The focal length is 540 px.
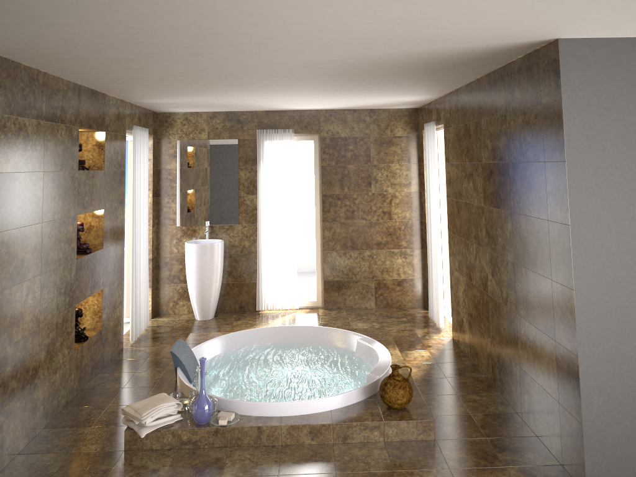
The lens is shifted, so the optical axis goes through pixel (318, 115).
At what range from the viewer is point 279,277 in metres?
6.68

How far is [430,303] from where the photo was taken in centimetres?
614

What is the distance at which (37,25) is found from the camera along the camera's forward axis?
261 centimetres

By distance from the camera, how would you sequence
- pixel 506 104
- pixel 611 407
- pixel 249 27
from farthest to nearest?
pixel 506 104 > pixel 611 407 > pixel 249 27

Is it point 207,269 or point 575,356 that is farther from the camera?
point 207,269

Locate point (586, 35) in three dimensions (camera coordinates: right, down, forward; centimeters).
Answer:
(153, -46, 306)

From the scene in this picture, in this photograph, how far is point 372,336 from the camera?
522 centimetres

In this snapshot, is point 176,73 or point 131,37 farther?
point 176,73

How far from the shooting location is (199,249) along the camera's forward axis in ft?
20.5

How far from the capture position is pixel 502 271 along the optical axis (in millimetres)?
4062

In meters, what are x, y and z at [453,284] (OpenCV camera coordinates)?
(1.37, 1.71, 5.44)

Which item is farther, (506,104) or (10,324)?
(506,104)

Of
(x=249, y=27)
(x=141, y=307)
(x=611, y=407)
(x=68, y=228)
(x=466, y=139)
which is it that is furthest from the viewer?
(x=141, y=307)

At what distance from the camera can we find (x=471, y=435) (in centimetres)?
354

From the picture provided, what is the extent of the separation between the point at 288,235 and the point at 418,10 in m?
4.72

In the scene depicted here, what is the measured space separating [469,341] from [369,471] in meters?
2.09

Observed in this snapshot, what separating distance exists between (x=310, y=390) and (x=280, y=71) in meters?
2.44

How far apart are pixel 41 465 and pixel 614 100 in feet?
13.3

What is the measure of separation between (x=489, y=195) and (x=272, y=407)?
7.39 ft

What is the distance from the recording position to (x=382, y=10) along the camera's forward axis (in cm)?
249

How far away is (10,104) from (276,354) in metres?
3.10

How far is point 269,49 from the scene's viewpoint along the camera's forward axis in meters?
3.26

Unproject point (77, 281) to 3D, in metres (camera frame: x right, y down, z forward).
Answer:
(-1.95, 1.35, 4.34)
